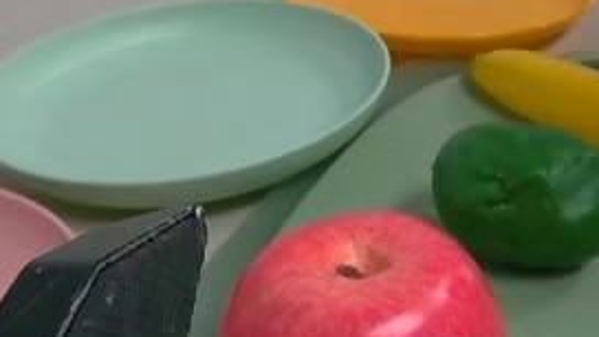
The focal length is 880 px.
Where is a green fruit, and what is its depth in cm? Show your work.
Pixel: (534, 199)
Edge pixels: (525, 267), (537, 127)
Span in pixels = sqrt((537 - 525)**2 + (267 - 127)**2) = 141 px
Physical span ~ 5.0 cm
Depth = focal length * physical span / span in pixels = 880 * 5.0 / 141 = 31.2 cm
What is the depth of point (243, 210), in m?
0.35
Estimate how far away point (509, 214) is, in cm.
30.1
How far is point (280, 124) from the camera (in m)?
0.41
